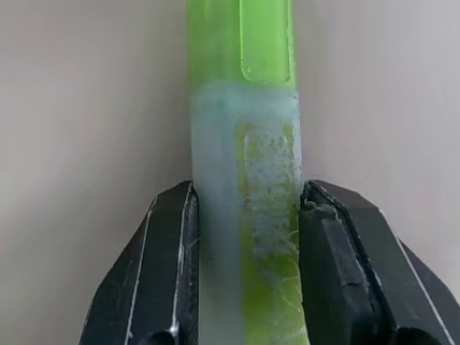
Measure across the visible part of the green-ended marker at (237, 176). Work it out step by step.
True span ≈ 2.3 cm
Opposite edges: (194, 178), (301, 175)
Span in pixels = sqrt((301 - 194)^2 + (178 - 175)^2) = 107 px
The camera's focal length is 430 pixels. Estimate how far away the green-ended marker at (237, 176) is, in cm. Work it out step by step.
Distance from the camera = focal length * true span / span in pixels = 430 * 2.3 / 107 = 9.2 cm
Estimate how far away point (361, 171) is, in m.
0.117
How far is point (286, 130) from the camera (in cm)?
9.2
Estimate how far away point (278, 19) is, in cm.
9.1
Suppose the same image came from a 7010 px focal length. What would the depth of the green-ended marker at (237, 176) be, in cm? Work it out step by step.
Distance from the camera = focal length * true span / span in pixels = 7010 * 2.3 / 107 = 150.7 cm
